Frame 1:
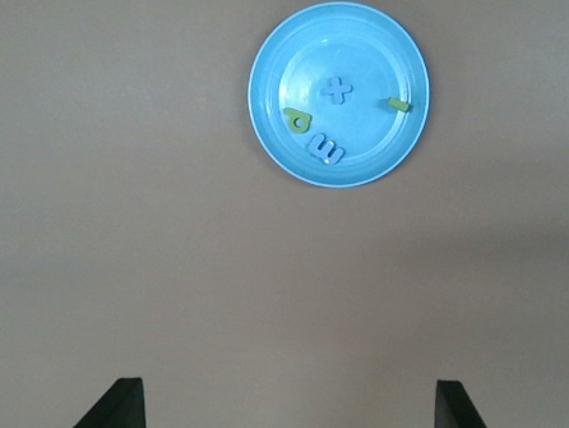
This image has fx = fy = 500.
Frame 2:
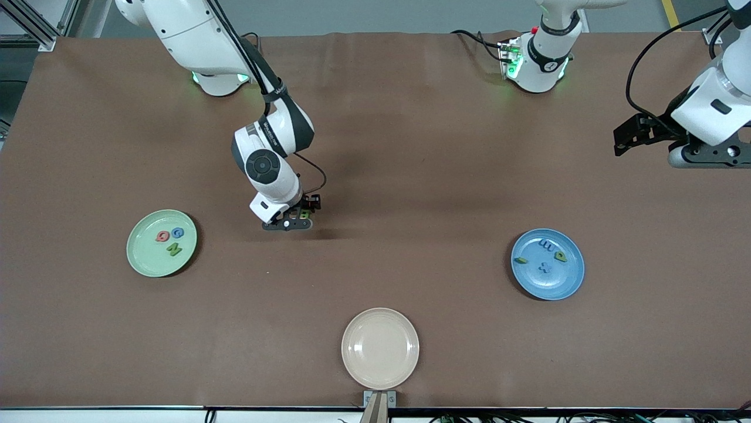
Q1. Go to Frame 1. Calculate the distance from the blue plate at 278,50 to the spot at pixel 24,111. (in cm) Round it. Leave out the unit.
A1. 32

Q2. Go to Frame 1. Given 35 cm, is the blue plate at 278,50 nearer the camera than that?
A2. No

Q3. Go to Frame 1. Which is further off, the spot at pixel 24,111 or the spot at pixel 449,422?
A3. spot at pixel 24,111

